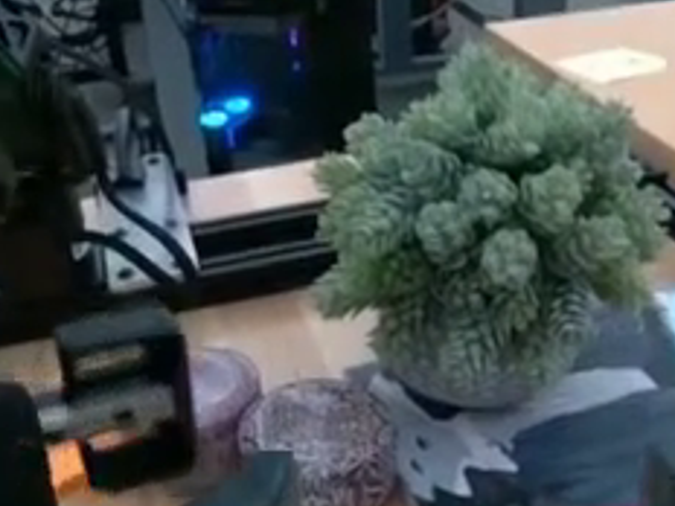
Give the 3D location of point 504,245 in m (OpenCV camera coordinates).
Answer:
(0.059, -0.002, 0.329)

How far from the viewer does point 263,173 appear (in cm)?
71.8

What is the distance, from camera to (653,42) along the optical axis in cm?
94.4

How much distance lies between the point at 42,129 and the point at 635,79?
56.9 centimetres

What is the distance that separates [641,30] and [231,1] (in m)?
1.888

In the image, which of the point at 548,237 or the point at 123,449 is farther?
the point at 548,237

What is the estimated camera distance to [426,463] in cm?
39.0

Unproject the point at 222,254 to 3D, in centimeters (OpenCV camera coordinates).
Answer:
(-6.9, 0.2, 58.7)

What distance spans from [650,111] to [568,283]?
458 mm

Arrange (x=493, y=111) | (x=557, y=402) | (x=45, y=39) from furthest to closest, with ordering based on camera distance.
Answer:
1. (x=45, y=39)
2. (x=557, y=402)
3. (x=493, y=111)

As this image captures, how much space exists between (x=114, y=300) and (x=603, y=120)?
28.8cm

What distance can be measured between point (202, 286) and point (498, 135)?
0.234m

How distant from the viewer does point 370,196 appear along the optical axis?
0.376m

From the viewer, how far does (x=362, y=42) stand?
2948 mm

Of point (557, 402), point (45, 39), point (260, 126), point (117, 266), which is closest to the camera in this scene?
point (557, 402)

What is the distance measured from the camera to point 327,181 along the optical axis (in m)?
0.404

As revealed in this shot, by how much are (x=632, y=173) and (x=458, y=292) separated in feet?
0.312

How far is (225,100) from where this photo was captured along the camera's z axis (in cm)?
283.3

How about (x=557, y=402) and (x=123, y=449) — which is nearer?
(x=123, y=449)

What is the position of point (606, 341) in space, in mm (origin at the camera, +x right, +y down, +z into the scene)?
(134, 44, 462)

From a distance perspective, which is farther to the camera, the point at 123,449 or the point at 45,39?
the point at 45,39

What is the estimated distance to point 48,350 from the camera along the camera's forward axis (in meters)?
0.518

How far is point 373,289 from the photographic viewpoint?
1.223 feet
